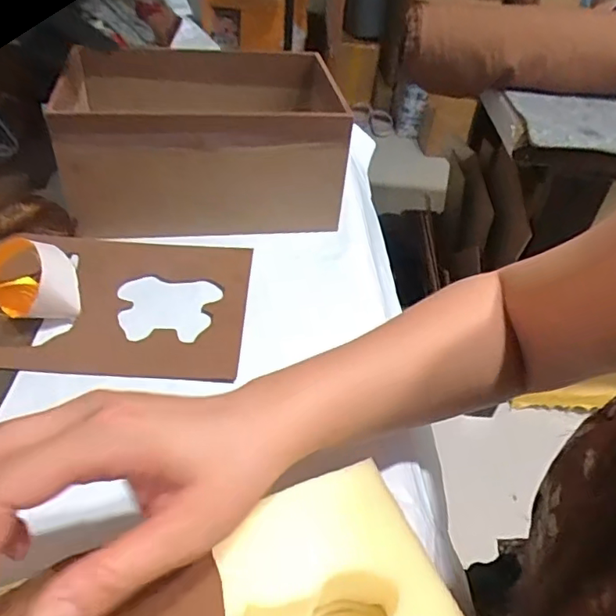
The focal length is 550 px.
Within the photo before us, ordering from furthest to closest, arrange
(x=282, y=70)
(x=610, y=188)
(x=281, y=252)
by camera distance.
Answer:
1. (x=610, y=188)
2. (x=281, y=252)
3. (x=282, y=70)

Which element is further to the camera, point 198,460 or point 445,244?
point 445,244

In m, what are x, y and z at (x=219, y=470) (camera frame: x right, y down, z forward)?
(-0.036, 0.066, 0.222)

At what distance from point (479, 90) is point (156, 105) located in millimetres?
599

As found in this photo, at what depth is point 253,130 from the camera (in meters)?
0.51

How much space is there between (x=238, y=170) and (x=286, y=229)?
86mm

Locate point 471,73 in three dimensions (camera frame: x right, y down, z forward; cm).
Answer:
(27.7, -39.6, 92.3)

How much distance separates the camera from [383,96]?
97.68 inches

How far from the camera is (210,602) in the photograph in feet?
0.78

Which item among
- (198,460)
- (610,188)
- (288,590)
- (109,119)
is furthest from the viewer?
(610,188)

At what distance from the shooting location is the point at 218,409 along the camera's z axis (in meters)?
0.24

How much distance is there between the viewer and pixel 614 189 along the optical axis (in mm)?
887

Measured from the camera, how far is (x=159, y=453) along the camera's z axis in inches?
8.23

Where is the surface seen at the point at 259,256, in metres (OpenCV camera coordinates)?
(-0.069, -0.075, 0.783)

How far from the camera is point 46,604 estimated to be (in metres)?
0.18

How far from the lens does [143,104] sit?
2.062ft

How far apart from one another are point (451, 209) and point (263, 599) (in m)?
1.27

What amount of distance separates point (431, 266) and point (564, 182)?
1.963 feet

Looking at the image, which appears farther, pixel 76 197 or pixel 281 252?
pixel 281 252

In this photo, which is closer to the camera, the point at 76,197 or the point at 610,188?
the point at 76,197

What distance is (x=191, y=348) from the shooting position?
43.8 centimetres

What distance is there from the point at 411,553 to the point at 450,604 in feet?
0.09

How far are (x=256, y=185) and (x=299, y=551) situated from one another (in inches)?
13.98
